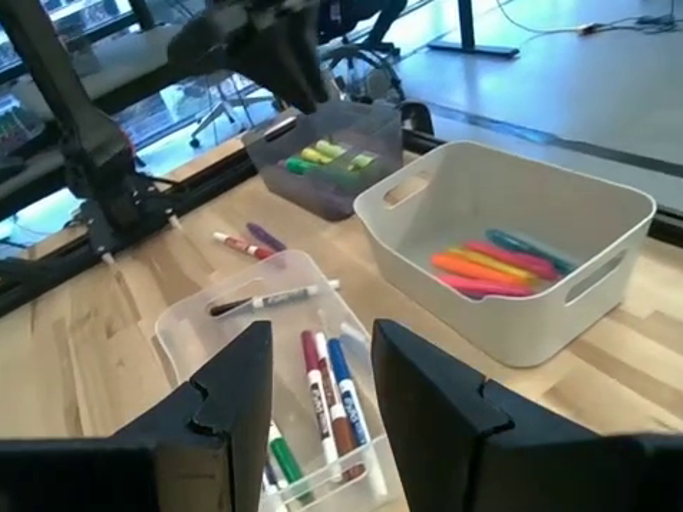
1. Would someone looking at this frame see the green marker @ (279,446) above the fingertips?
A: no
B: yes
A
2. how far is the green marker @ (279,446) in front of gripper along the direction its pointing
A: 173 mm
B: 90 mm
A
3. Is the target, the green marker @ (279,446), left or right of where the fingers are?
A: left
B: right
A
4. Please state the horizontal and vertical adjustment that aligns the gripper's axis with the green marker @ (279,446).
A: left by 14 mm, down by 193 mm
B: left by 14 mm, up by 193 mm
A
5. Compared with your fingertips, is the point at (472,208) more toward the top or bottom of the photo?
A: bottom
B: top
B
